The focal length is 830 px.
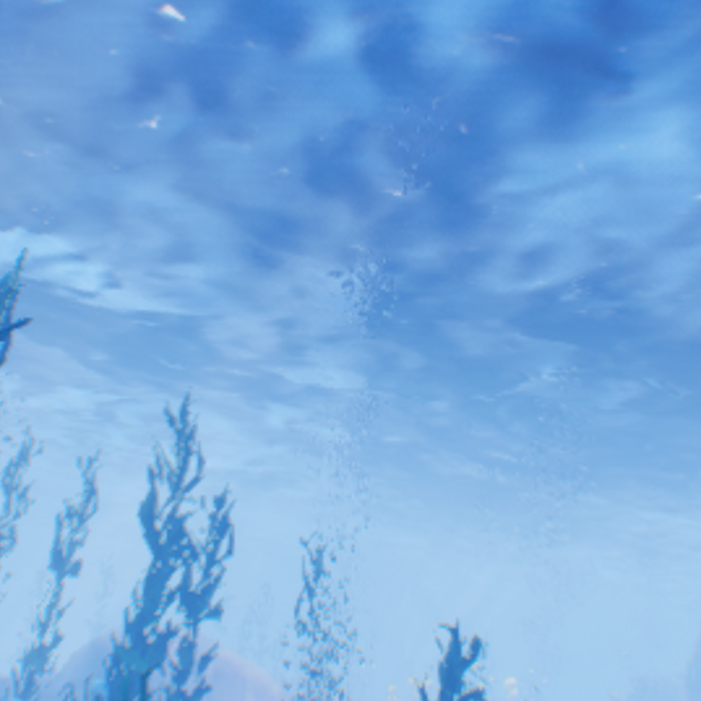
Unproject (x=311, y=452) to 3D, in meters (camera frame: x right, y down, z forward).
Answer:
(-1.56, 4.00, 34.22)

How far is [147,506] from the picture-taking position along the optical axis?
11.7 m

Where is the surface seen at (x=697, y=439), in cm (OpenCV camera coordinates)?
(1024, 253, 2478)

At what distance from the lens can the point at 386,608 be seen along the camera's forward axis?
62.4 m

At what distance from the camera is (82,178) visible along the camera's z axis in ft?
48.7

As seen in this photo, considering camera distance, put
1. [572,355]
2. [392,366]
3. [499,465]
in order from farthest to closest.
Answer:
[499,465], [392,366], [572,355]

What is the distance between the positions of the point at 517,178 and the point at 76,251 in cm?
1002

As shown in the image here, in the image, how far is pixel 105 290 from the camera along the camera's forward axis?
20.1 meters

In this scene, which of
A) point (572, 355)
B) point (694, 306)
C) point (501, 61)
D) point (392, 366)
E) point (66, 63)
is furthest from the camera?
point (392, 366)

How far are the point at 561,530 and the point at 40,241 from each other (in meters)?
33.2

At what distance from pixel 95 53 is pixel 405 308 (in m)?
9.16

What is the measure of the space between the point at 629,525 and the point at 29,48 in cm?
3528

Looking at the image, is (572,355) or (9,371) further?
(9,371)

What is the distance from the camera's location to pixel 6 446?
43763mm

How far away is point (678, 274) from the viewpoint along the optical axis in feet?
49.6

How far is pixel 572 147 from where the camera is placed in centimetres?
1184

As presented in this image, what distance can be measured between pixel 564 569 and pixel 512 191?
1989 inches

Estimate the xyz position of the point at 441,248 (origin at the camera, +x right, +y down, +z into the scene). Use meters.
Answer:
(1.71, -1.94, 15.47)

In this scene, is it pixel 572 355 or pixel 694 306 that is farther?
pixel 572 355

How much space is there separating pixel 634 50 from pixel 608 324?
28.6 ft

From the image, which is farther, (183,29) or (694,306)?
(694,306)

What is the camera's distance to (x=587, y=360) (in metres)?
19.9

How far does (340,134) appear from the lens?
12363 mm
